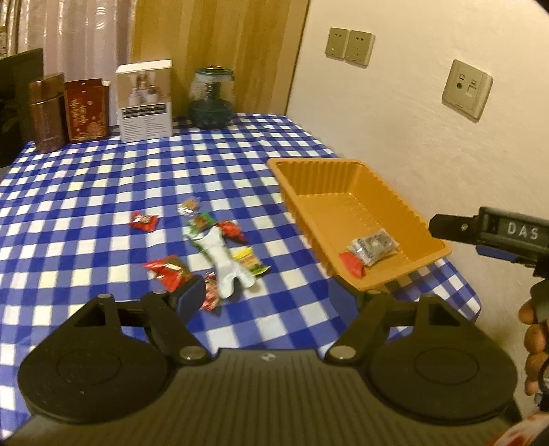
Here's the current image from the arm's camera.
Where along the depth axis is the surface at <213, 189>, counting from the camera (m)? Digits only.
0.454
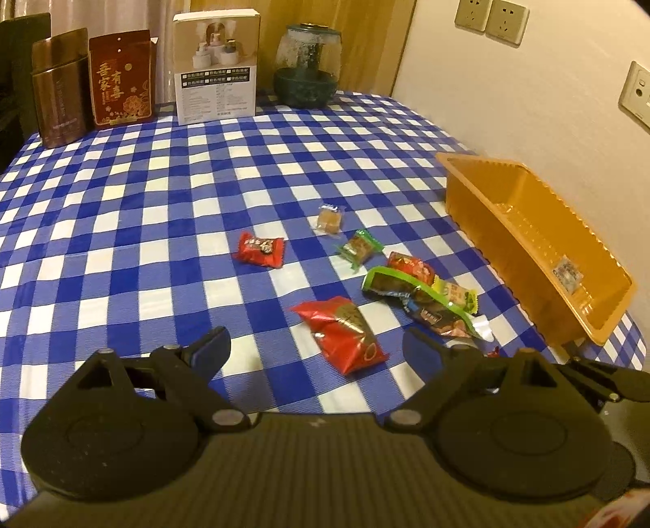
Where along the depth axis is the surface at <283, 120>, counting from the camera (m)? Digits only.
0.475
